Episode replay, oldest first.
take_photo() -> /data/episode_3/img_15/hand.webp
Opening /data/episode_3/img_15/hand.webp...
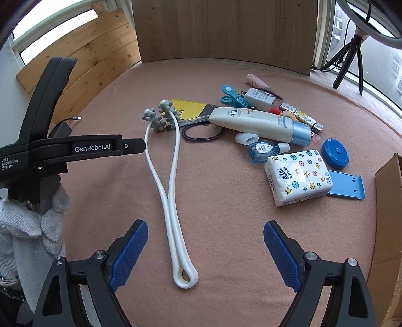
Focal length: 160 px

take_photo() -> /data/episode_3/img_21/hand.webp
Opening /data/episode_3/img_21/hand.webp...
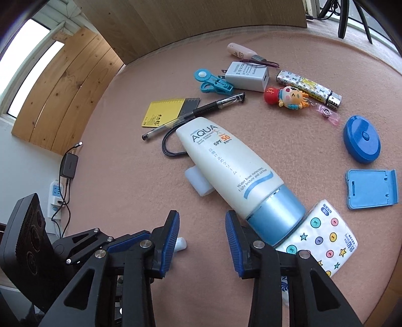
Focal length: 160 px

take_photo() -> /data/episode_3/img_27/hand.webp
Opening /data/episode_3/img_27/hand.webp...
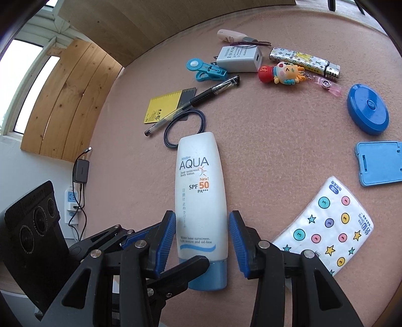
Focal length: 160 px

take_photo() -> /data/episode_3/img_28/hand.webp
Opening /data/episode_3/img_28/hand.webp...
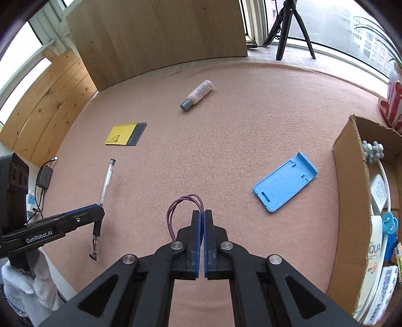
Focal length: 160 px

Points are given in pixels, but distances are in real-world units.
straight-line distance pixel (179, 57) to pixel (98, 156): 32.3 cm
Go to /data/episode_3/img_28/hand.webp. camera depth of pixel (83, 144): 29.5 cm
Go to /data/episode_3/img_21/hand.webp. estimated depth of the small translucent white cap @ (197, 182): 14.2 cm
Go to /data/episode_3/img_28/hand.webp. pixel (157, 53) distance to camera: 32.3 cm
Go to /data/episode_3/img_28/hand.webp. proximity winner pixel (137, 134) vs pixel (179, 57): pixel (137, 134)
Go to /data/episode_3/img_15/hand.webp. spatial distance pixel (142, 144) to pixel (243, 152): 13.0 cm
